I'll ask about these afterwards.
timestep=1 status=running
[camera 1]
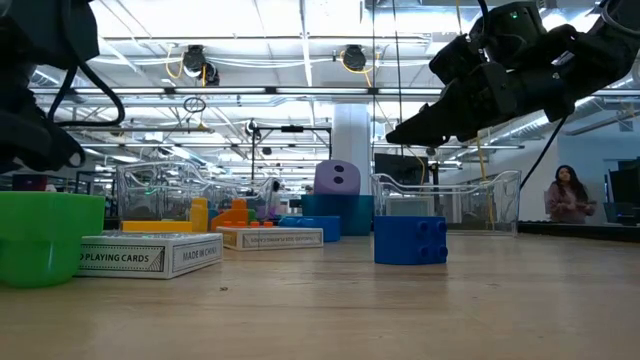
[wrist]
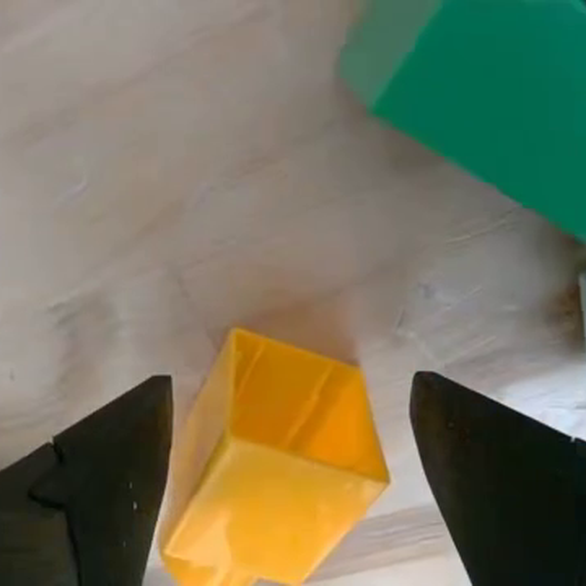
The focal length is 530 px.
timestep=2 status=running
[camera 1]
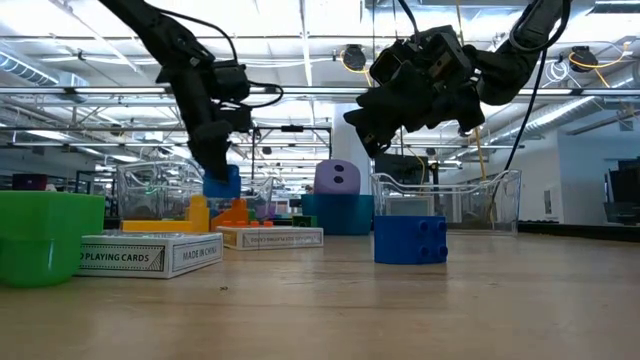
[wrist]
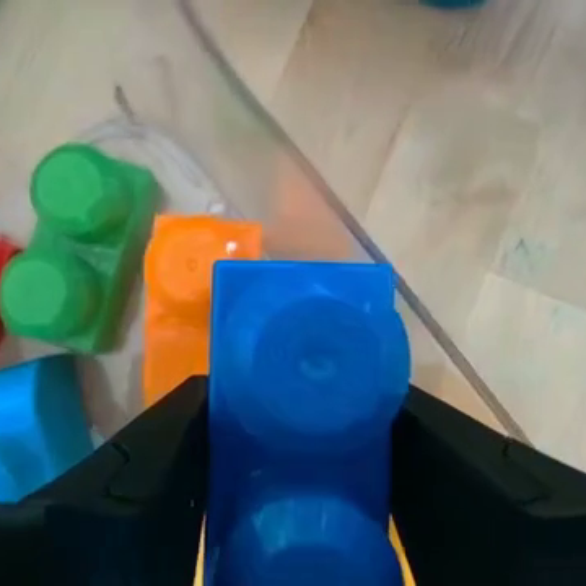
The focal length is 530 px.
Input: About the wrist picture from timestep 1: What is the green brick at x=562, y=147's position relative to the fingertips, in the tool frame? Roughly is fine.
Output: 2 centimeters right, 5 centimeters up and 4 centimeters back from the fingertips.
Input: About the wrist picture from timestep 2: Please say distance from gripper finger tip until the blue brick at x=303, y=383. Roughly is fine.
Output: It measures 4 centimeters.
